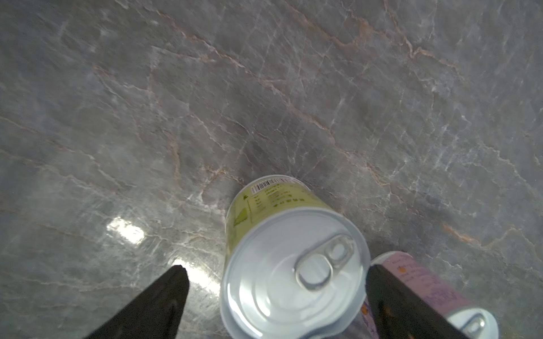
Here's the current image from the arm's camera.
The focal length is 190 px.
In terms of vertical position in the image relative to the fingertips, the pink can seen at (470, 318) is further down.
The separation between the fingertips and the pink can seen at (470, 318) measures 14.3 cm.
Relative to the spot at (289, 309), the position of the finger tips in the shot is higher.
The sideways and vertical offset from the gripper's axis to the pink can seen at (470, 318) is 13.2 cm right and 5.5 cm down.
